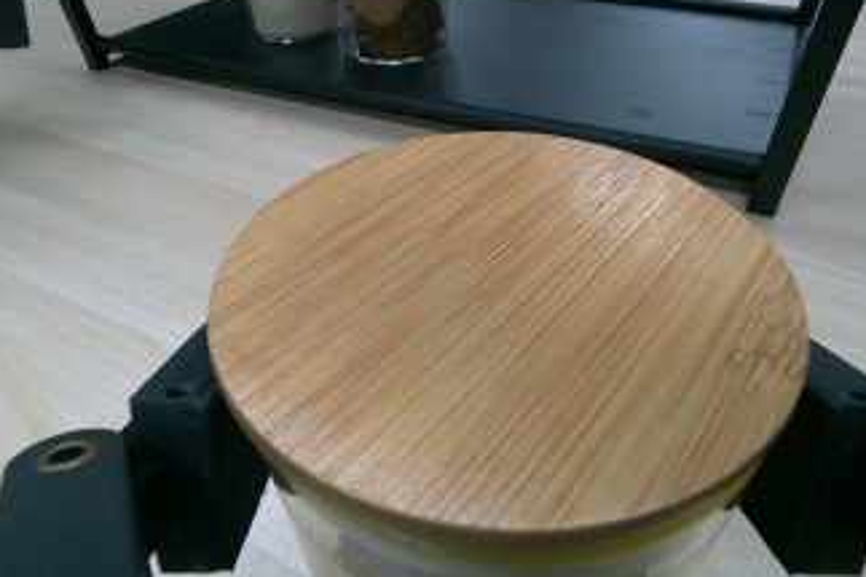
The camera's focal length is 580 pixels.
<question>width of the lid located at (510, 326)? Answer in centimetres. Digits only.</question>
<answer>5.6</answer>
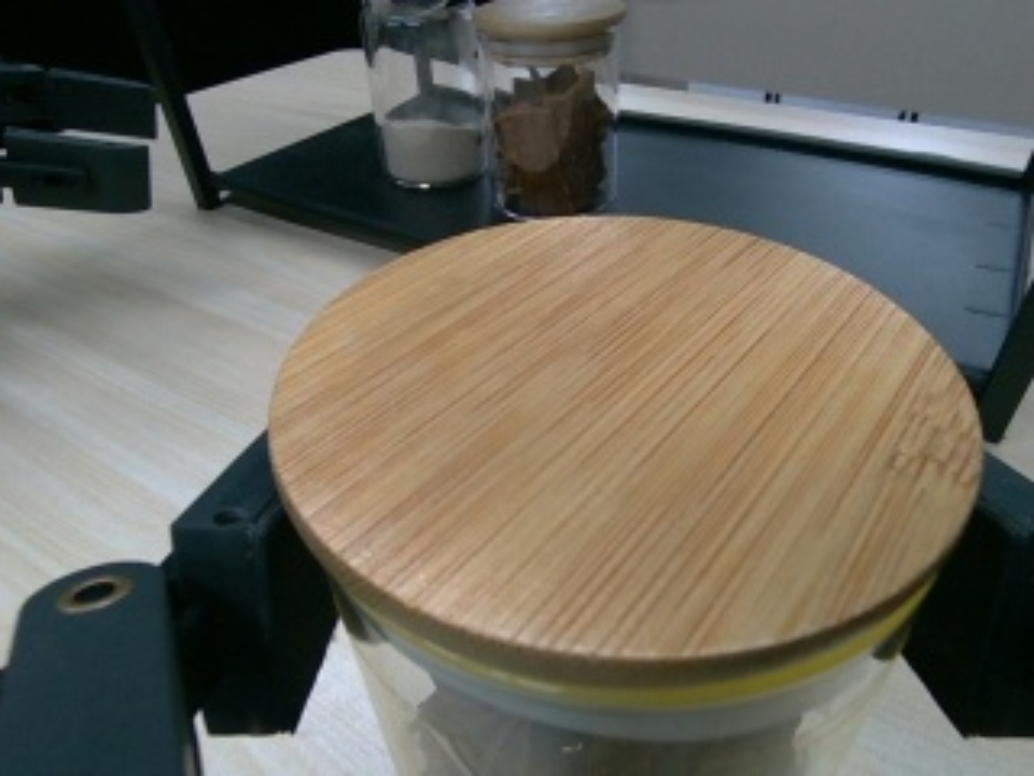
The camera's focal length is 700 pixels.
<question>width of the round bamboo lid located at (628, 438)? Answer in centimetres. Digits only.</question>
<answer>5.6</answer>
